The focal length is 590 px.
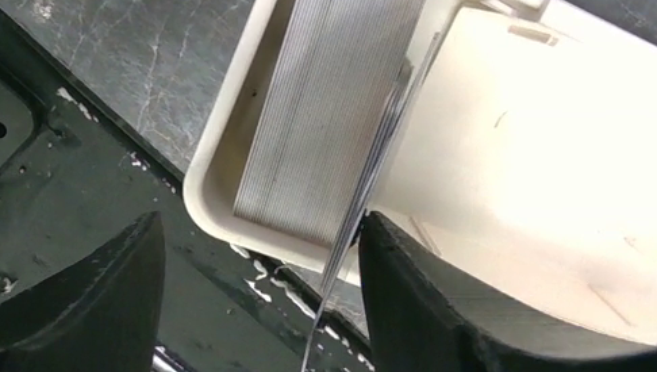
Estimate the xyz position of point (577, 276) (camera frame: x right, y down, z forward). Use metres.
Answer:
(0.105, 0.038, 0.262)

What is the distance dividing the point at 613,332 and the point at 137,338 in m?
0.229

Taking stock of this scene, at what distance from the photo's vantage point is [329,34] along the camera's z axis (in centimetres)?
15.7

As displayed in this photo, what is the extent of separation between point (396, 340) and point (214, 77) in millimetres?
135

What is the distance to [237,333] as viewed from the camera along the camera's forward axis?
0.830 ft

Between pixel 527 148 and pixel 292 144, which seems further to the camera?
pixel 527 148

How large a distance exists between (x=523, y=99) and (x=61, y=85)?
6.78 inches

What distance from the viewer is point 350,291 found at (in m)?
0.254

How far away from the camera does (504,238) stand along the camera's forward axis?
25.0 cm

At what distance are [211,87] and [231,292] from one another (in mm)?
88

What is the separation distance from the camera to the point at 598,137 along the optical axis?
238mm

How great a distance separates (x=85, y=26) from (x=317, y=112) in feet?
0.316

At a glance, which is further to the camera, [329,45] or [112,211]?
[112,211]

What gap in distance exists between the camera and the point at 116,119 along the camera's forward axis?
0.217 meters

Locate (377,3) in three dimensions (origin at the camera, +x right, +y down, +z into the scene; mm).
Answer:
(13, -49, 156)

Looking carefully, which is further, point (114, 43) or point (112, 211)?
point (112, 211)

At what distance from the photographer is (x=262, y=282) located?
0.246 m

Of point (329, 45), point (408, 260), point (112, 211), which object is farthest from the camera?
point (112, 211)

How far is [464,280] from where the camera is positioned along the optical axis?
10.2cm

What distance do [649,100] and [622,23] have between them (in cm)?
3.2

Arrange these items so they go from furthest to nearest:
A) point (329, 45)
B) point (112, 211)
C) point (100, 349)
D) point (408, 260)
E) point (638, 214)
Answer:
point (638, 214)
point (112, 211)
point (329, 45)
point (408, 260)
point (100, 349)

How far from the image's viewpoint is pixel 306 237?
178 mm

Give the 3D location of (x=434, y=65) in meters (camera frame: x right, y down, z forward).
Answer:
(0.038, -0.044, 0.217)
